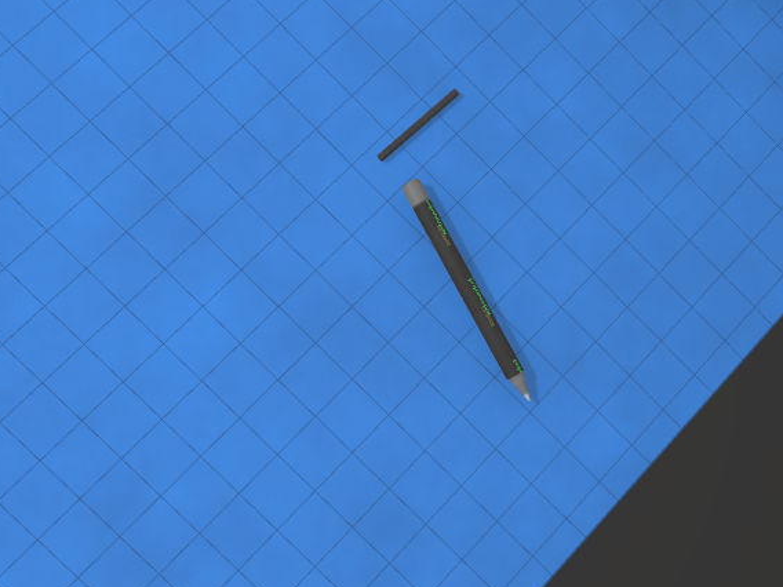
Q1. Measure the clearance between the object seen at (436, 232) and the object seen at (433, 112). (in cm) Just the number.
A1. 1.9

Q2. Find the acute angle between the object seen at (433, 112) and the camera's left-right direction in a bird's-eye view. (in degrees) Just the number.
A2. 43

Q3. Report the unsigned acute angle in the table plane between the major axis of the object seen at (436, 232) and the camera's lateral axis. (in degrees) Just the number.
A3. 61

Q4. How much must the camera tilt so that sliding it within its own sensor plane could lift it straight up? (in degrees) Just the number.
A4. 83

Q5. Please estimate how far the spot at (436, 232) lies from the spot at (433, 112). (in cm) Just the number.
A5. 7.2

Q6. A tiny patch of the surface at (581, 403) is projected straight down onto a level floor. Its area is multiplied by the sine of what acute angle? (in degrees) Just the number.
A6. 90

